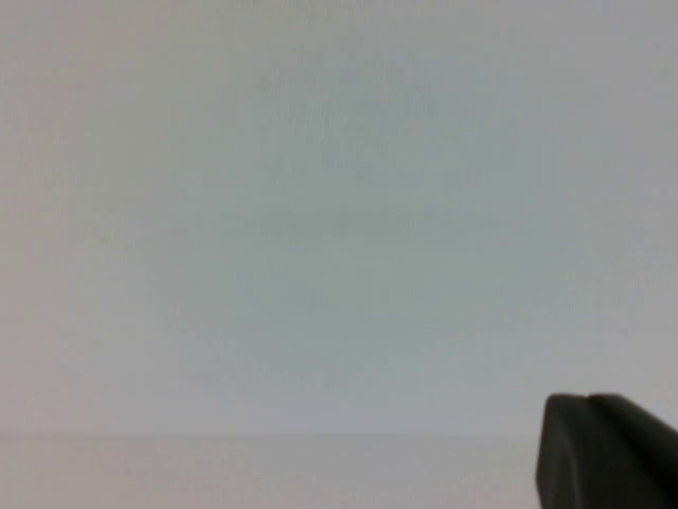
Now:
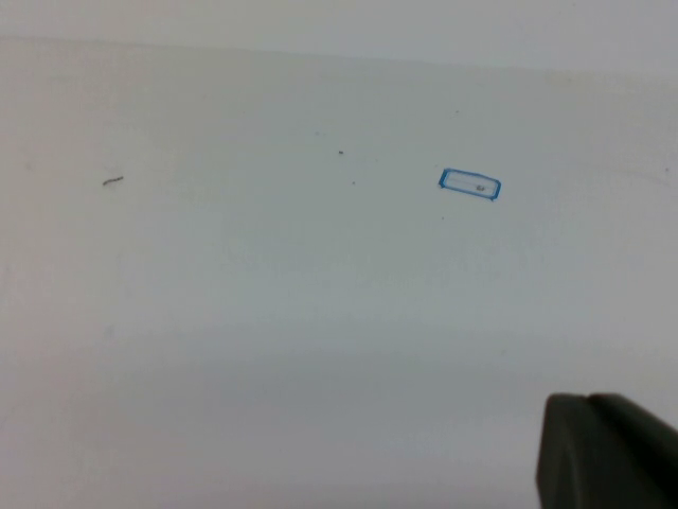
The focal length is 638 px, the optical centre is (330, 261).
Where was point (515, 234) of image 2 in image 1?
out of view
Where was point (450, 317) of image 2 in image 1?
out of view
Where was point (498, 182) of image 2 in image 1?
out of view
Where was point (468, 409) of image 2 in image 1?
out of view
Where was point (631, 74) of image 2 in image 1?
out of view
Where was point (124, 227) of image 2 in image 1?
out of view
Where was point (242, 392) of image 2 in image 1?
out of view
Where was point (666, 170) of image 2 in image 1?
out of view
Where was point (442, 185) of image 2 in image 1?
out of view
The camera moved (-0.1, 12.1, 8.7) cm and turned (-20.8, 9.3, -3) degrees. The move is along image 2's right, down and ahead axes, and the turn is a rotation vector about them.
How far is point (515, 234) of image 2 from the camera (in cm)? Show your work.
Match in image 1: out of view, so can't triangulate
Depth ≈ 38.7 cm
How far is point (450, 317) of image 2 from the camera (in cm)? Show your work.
Match in image 1: out of view, so can't triangulate
Depth ≈ 33.3 cm
